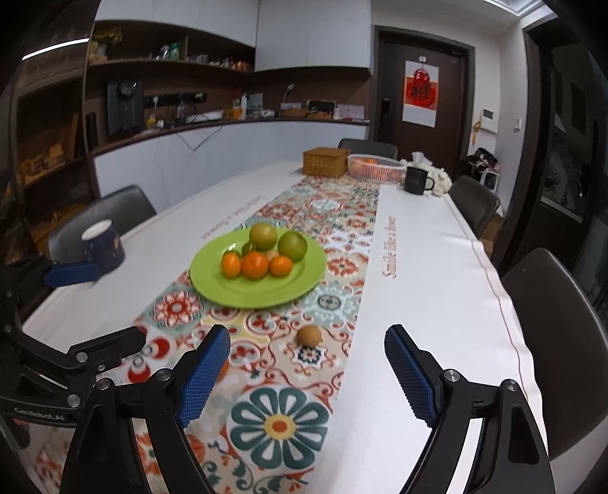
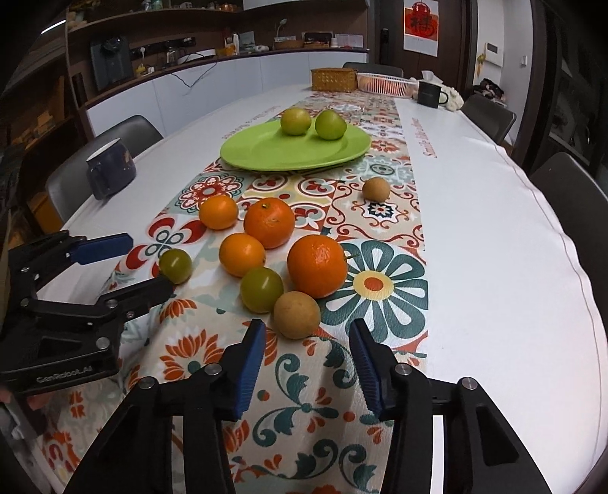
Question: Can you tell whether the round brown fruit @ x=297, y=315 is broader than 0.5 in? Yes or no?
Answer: Yes

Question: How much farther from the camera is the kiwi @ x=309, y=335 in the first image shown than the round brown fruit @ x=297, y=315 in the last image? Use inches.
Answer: 4.8 in

